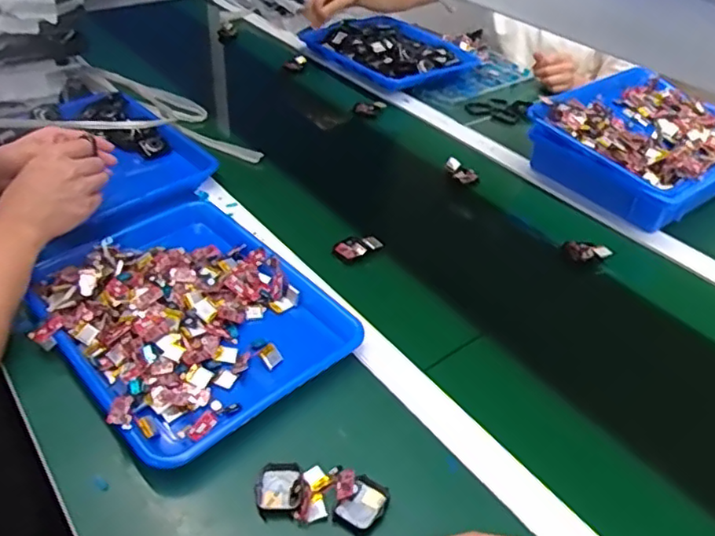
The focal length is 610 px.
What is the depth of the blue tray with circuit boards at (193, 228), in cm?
64.8
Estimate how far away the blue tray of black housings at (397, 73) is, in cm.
119.5
